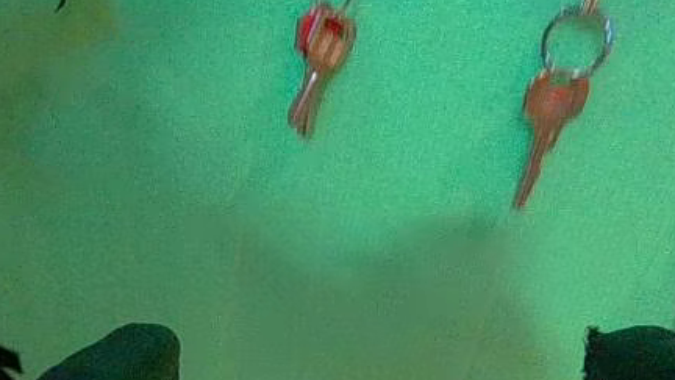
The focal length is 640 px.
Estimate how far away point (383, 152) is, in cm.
25.4
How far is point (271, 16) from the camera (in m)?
0.245
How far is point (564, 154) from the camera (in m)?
0.232
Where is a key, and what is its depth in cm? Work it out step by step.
Location: (325, 32)
Edges: (289, 112), (336, 12)
Span in the image = sqrt((336 - 289)**2 + (112 - 12)**2) = 110 px
True span ~ 4.2 cm
Depth = focal length * true span / span in the image = 640 * 4.2 / 110 = 24.4 cm
